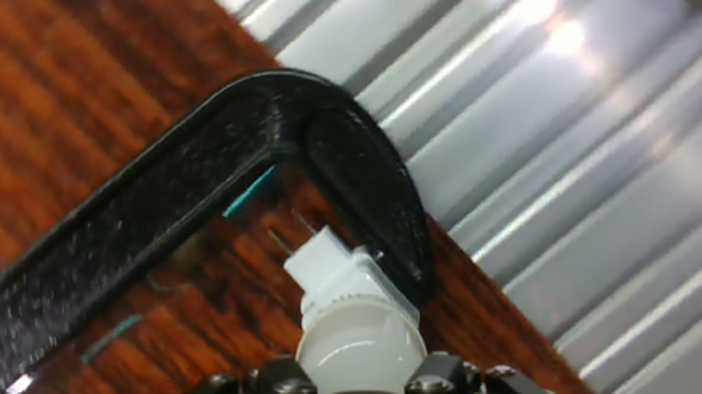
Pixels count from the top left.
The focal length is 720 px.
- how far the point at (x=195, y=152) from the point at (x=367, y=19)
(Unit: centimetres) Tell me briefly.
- About 10.3 cm, straight-line.
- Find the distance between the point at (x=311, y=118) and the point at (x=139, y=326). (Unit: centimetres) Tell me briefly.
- Looks like 13.4 cm.
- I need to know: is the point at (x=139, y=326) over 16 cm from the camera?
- Yes.
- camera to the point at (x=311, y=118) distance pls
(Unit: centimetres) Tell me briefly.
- 33.3 cm.
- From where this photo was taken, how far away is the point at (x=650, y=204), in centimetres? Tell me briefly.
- 35.1 cm from the camera.
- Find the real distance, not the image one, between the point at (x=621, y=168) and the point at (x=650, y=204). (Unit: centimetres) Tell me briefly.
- 2.3 cm
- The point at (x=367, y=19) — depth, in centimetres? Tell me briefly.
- About 34.0 cm from the camera.
